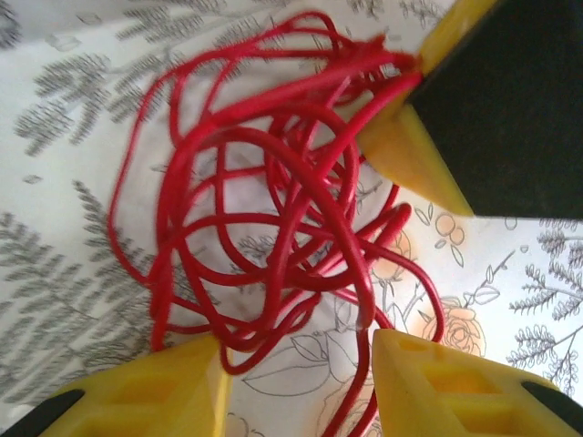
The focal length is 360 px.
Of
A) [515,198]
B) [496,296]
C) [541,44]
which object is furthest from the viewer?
[496,296]

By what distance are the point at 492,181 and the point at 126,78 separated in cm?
10.1

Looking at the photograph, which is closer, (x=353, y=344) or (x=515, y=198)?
(x=515, y=198)

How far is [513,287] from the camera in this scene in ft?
0.439

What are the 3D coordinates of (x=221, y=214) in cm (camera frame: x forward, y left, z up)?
(9.9, 2.0, 0.1)

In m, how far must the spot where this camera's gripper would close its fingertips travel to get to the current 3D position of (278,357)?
0.012

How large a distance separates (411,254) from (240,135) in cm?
7.8

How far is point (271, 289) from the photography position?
0.218 ft

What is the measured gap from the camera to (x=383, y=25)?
5.31 inches

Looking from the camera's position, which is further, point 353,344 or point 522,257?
point 522,257

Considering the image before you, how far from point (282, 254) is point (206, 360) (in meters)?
0.030

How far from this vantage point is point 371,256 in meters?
0.103

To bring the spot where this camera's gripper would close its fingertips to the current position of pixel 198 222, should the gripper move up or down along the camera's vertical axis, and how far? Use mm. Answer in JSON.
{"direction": "up", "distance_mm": 33}

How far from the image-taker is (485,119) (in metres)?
0.070

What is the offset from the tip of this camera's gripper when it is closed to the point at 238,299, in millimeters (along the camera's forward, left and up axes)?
(7, 18, 12)

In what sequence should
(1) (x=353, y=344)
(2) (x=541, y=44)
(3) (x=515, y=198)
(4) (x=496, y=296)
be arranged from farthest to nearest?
(4) (x=496, y=296), (1) (x=353, y=344), (3) (x=515, y=198), (2) (x=541, y=44)

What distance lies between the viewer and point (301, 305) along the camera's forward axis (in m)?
0.105

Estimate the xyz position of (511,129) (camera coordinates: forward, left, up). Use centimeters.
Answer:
(6.9, -4.3, 1.8)

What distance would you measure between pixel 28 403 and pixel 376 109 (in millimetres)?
103

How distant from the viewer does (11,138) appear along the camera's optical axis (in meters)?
0.090

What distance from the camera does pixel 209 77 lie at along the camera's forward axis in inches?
4.30

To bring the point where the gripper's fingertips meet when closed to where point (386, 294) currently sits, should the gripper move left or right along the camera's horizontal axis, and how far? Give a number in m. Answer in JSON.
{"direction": "right", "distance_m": 0.028}

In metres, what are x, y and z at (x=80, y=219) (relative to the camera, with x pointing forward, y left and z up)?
(0.092, 0.056, 0.000)

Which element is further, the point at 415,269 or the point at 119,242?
the point at 415,269

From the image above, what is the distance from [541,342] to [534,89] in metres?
0.113

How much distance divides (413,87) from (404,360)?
0.058 metres

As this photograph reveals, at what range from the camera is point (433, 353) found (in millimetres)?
74
